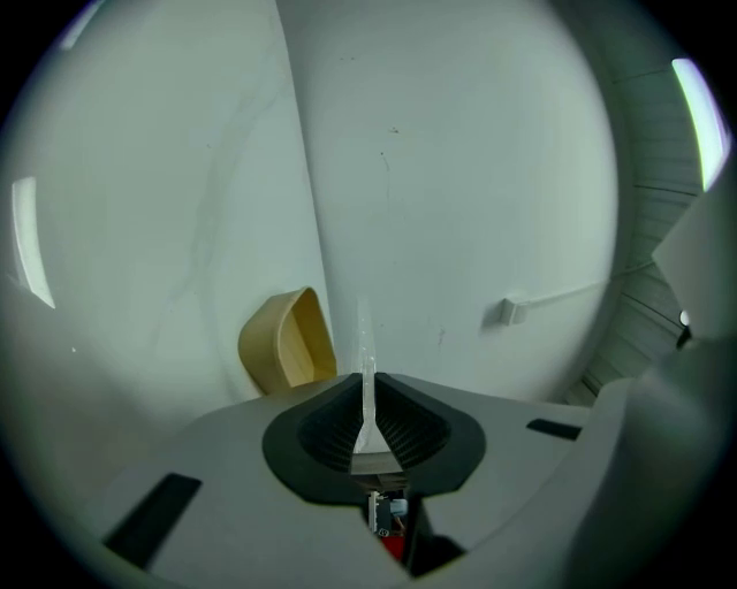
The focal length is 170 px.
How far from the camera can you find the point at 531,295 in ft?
1.547

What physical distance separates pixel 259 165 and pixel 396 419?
0.945 ft

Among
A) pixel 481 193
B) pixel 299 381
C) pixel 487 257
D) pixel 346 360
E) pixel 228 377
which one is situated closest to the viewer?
pixel 228 377

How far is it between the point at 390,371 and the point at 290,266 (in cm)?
46.6

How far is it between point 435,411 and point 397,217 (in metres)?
0.399

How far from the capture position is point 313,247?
0.353 m

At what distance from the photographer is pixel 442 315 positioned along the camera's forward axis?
48.5 centimetres

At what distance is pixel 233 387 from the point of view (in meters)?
0.115

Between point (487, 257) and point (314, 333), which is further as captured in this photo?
point (487, 257)

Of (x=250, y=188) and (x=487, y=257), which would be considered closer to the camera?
(x=250, y=188)

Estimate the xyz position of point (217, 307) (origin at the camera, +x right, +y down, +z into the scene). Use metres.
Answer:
(-0.122, 0.012, 0.114)

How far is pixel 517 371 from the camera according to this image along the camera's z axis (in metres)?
0.606

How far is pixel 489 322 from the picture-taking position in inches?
19.76

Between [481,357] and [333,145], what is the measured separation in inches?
31.25

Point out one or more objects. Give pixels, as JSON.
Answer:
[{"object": "thin clear lid", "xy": [366, 369]}]

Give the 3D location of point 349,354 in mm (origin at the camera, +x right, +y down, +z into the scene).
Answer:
(-59, 188, 510)

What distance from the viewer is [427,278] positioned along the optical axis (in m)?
0.443

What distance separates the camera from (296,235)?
0.897 feet
